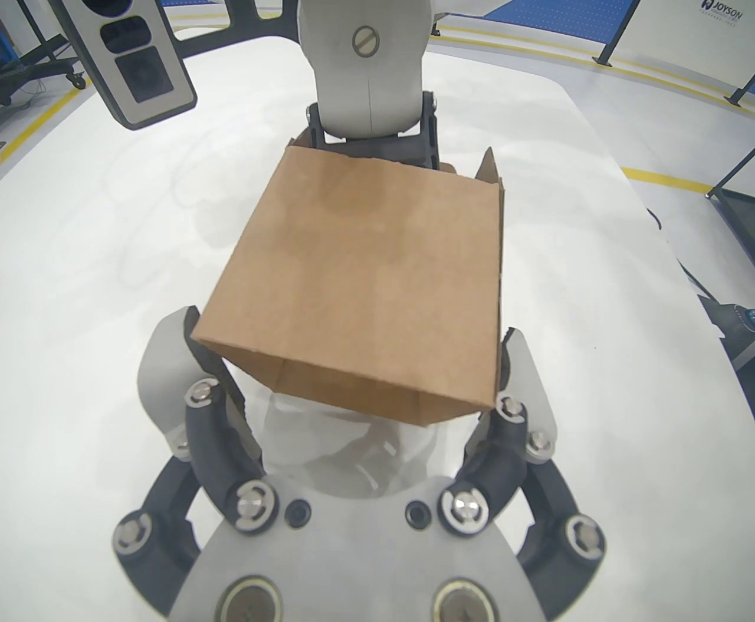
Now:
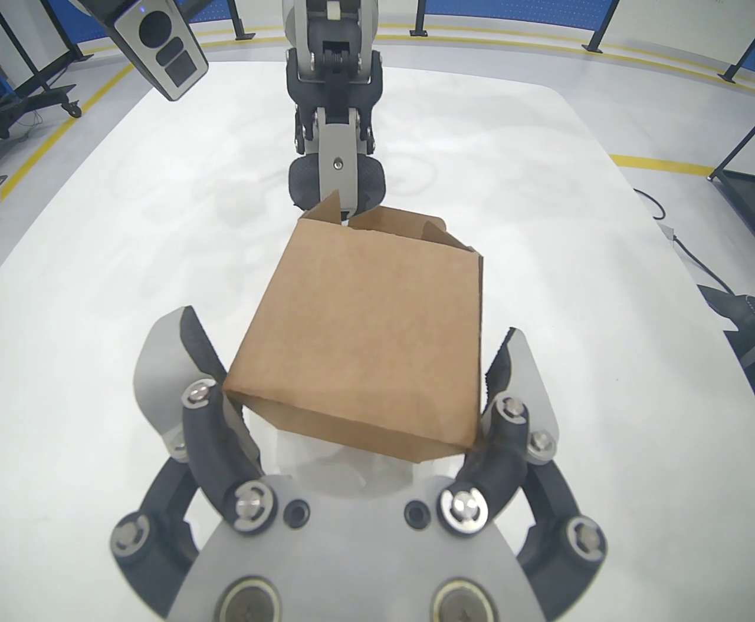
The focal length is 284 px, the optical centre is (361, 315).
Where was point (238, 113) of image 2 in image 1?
[236, 74]
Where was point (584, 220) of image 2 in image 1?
[578, 200]
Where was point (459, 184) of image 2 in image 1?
[454, 155]
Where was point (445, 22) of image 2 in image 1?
[459, 23]
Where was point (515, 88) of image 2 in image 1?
[519, 76]
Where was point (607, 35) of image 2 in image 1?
[617, 49]
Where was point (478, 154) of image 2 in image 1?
[476, 130]
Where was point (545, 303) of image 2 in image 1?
[531, 271]
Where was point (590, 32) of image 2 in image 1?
[601, 44]
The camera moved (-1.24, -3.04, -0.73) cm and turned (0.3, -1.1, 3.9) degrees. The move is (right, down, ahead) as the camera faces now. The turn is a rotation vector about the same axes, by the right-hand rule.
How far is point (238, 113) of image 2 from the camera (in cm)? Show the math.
In image 1: (236, 74)
Lens distortion: too large to triangulate
Depth by eye ≈ 32.7 cm
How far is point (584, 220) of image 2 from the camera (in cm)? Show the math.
In image 1: (578, 200)
Lens distortion: too large to triangulate
Depth by eye ≈ 25.7 cm
